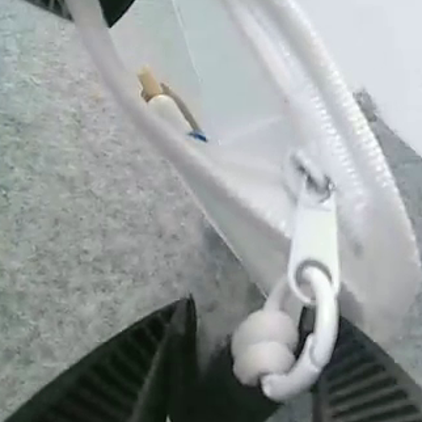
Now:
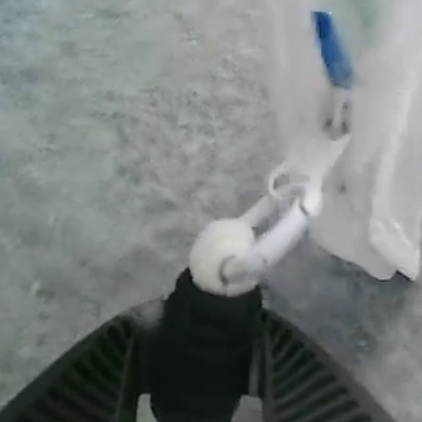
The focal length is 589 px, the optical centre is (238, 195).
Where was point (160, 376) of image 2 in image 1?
on the gripper
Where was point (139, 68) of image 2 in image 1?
[23, 236]
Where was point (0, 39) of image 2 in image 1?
out of view
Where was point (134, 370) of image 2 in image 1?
on the gripper
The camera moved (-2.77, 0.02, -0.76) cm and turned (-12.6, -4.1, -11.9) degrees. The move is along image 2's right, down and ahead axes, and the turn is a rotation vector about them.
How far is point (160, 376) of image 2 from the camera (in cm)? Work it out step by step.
Match in image 1: it moves with the camera, so can't triangulate
Estimated depth ≈ 11.9 cm
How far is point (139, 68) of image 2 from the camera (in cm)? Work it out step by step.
Match in image 1: (23, 236)
Lens distortion: small
With the camera's turn undone = (23, 236) rotated by (12.6, 4.1, 11.9) degrees = (76, 66)
Disparity in x = 76 - 139 = -63 px
Pixels from centre = 76 - 238 = -162 px
Depth = (focal length · move right - pixels from centre · move ahead) / disparity = (589 · (-2.77) - (-162) · (-0.76)) / (-63) = (-1631.53 - 123.12) / (-63) = -1754.65 / (-63) = 27.9 cm
